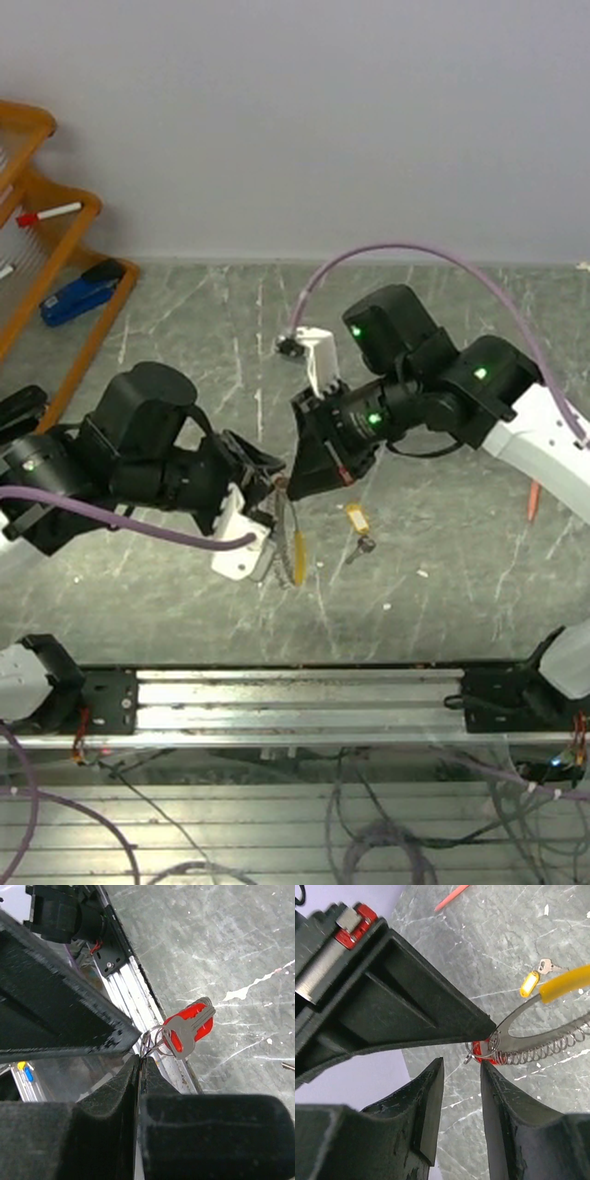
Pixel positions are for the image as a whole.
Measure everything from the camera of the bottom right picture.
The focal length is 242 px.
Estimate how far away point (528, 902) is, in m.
0.401
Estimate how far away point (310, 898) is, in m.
0.653
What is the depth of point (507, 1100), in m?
0.083
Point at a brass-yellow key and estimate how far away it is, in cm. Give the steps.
Location: (531, 983)
Endpoints: (521, 996), (537, 972)
Span in the image = sqrt((537 - 521)^2 + (996 - 972)^2) = 29 px
True span ≈ 5.0 cm
Depth = focal length * true span / span in the image = 242 * 5.0 / 29 = 41.7 cm
